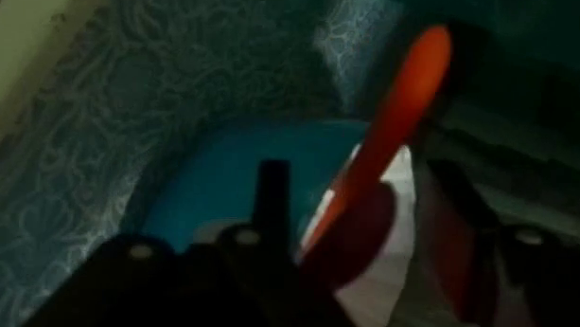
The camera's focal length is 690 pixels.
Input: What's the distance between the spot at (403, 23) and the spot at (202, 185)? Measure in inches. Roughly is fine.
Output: 7 inches
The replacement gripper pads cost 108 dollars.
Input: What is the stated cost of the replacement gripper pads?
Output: The replacement gripper pads cost 108 dollars.
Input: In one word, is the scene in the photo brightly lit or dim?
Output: Dim
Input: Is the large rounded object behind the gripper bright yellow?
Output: No, the large rounded object is teal-blue.
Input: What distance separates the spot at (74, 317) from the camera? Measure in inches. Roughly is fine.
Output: 4 inches
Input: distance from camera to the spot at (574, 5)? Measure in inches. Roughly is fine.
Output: 7 inches
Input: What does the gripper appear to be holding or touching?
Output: A red-orange, spoon-like object
